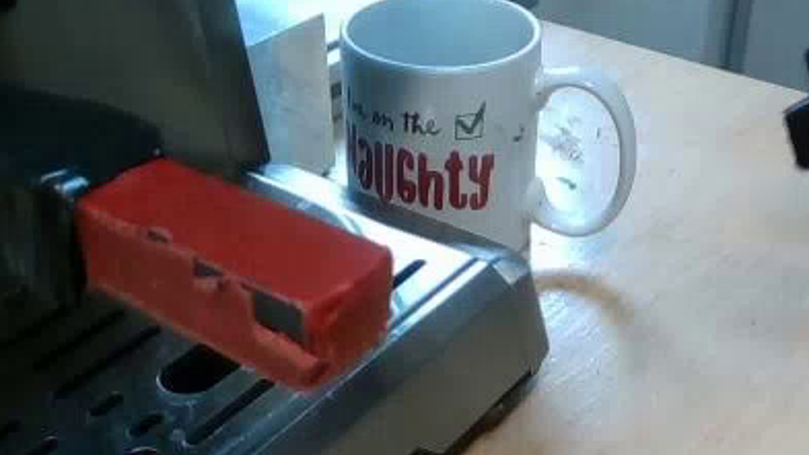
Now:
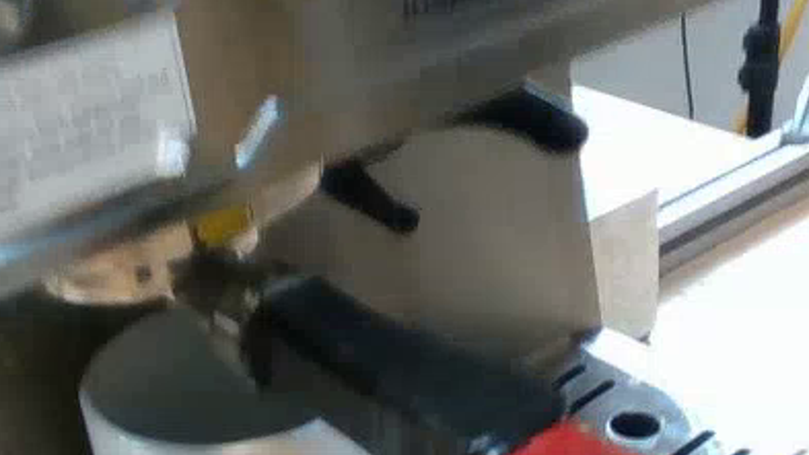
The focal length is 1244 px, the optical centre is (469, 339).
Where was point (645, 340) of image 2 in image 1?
[323, 175]
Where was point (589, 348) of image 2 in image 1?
[255, 175]
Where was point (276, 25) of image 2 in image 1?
out of view
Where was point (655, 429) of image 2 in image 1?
hidden
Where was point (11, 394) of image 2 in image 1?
out of view
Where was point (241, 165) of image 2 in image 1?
out of view
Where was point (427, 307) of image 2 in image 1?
hidden
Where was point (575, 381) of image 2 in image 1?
hidden
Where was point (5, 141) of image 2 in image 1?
out of view
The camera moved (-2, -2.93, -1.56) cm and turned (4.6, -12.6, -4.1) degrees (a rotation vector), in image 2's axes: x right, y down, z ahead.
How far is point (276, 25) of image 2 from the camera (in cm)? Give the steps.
Same point in image 1: out of view, so can't triangulate
Depth ≈ 22.5 cm
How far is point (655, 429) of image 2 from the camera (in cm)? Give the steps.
Same point in image 1: hidden, so can't triangulate
Depth ≈ 46.6 cm
